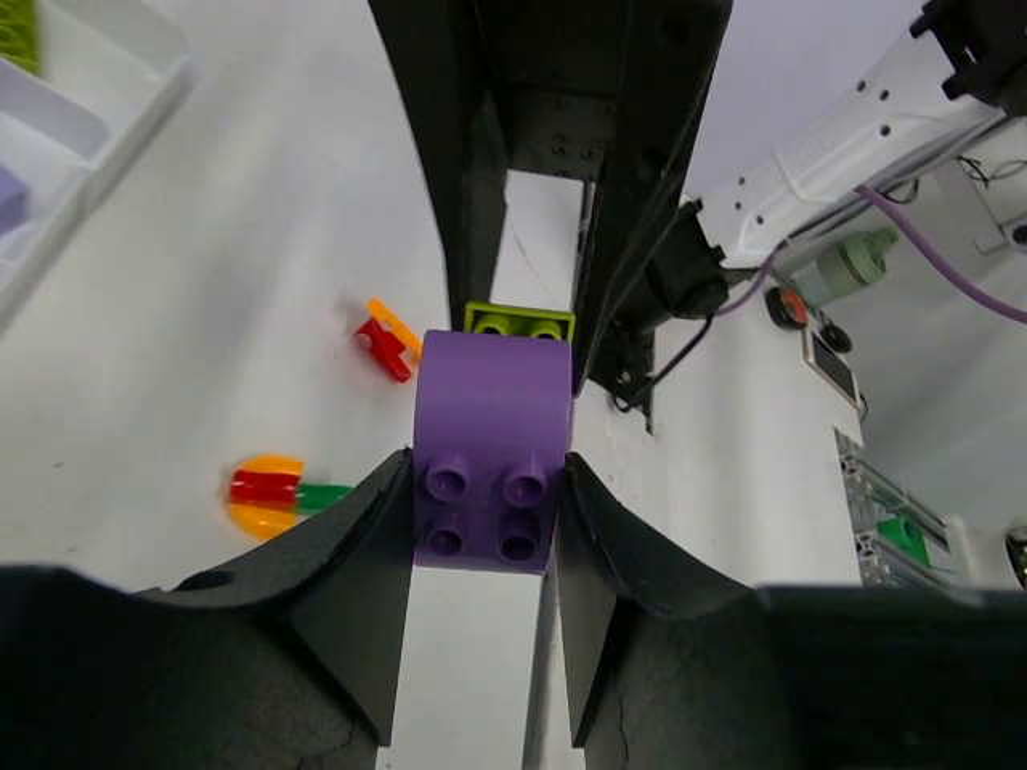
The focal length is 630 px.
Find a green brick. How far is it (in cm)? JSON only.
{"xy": [483, 320], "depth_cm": 18.0}
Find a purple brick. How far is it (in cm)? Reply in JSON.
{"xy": [493, 393], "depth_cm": 12.8}
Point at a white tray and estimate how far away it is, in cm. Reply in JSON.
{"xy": [76, 124], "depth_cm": 33.8}
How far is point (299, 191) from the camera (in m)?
0.45
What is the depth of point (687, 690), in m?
0.05
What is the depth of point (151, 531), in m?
0.31
